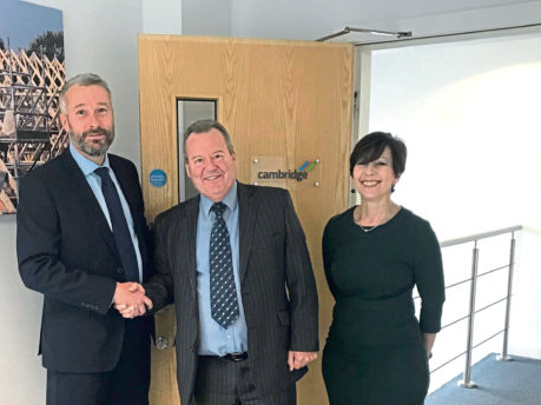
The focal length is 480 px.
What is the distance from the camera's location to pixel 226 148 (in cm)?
173

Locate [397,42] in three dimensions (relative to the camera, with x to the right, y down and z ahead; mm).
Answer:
(616, -775, 2346)

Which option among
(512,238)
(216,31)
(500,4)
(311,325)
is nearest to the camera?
(311,325)

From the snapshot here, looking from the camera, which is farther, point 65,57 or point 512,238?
point 512,238

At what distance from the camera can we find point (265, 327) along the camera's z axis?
5.57 feet

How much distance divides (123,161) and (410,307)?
1.26m

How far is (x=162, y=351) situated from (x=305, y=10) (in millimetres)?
1890

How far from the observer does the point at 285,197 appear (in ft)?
5.88

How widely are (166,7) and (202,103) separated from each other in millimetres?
628

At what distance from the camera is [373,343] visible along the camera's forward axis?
5.79 feet

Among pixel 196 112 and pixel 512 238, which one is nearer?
pixel 196 112

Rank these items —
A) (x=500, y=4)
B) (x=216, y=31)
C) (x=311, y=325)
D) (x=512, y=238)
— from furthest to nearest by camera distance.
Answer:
(x=512, y=238)
(x=216, y=31)
(x=500, y=4)
(x=311, y=325)

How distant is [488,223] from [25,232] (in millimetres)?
3623

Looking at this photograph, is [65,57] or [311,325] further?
[65,57]

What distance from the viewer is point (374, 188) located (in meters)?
1.81

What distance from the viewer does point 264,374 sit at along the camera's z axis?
1.69m

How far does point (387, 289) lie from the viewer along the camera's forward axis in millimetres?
1758

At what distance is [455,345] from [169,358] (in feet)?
8.27

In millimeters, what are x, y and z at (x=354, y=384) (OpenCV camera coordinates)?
(311, 678, 1795)

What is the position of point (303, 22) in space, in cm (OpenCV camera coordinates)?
(18, -96, 257)

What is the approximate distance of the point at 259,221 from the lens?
5.68 feet

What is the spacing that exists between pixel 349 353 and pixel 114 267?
926 mm

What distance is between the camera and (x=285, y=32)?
2.63 meters
